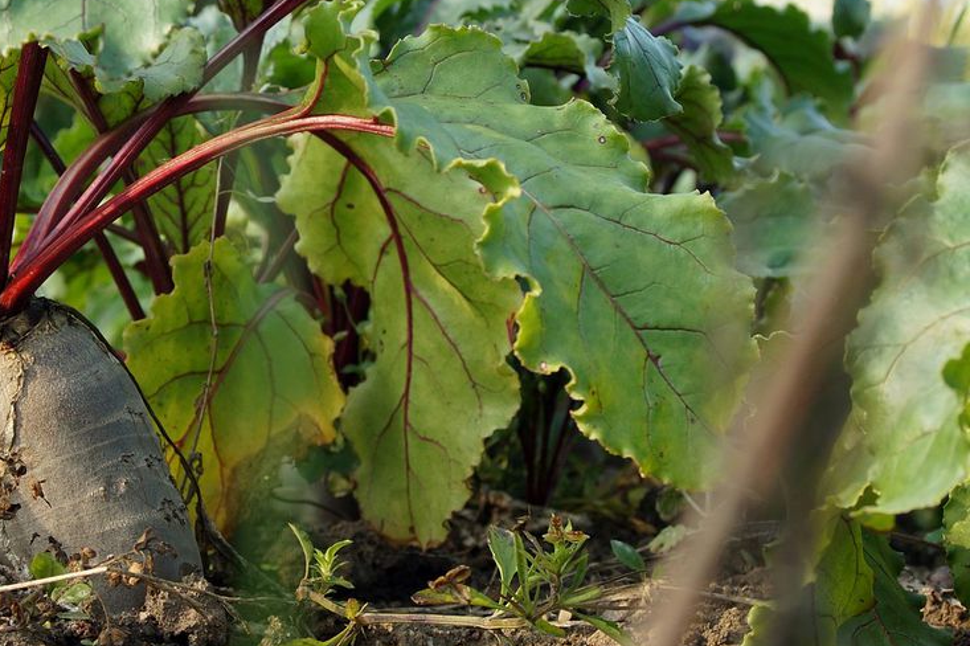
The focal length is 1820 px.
In this picture, how far from the camera is the exposed beet root?

579 mm

Work out how far the small weed seedling at (531,580) is from the camera's viewpoint.

557 mm

How far off is the pale green leaf at (588,254) from whoever took this picture?

538 mm

Tell me how far into the scene the point at (395,461) sits, measured from the camera.

640 mm

The point at (610,330) or the green leaf with red vein at (409,315), which one's closer?

The point at (610,330)

Tell me the distance from the viewpoint to the point at (212,400).

652 mm

Give me the depth of the point at (389,250).

632 mm

